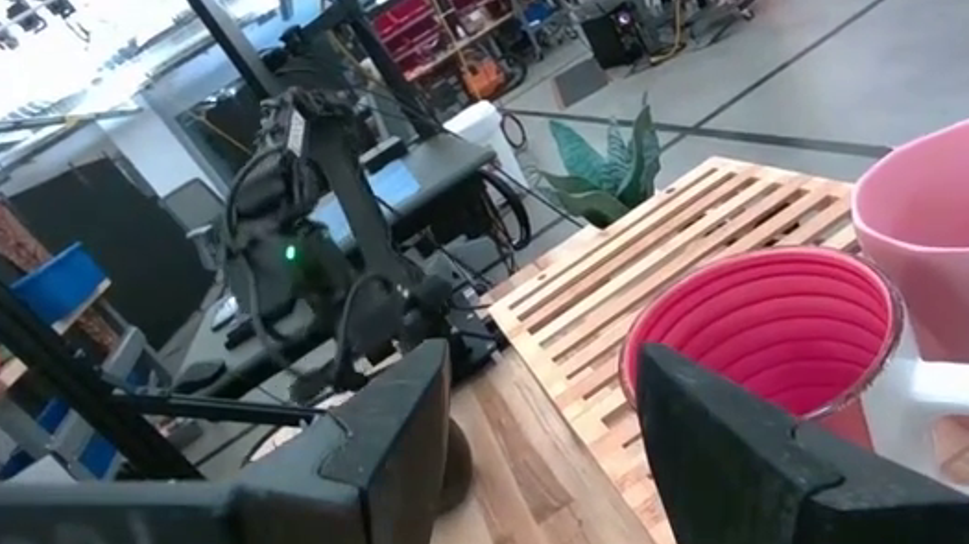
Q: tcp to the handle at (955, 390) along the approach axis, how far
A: 3.3 cm forward.
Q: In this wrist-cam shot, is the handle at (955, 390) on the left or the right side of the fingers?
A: Right, no doubt.
